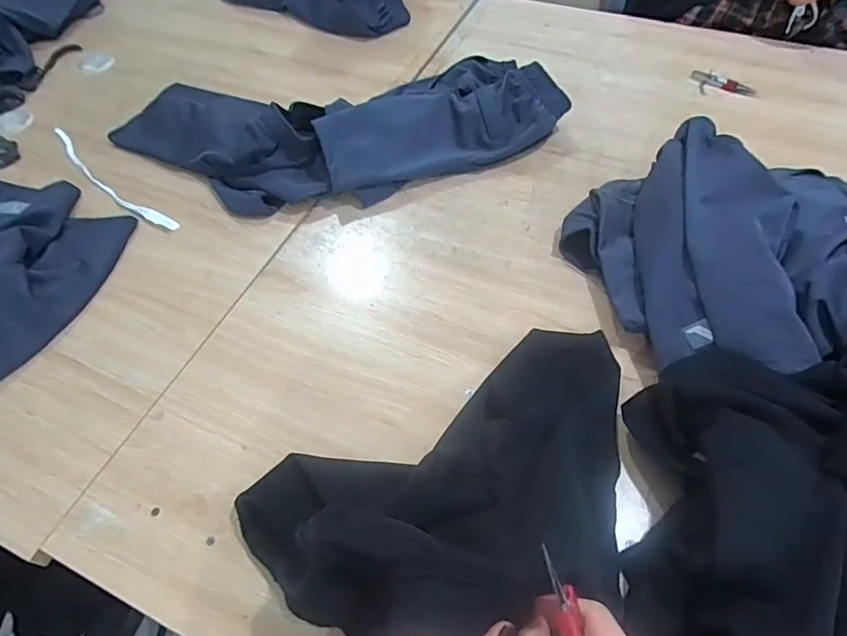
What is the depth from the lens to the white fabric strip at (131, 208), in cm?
78.2
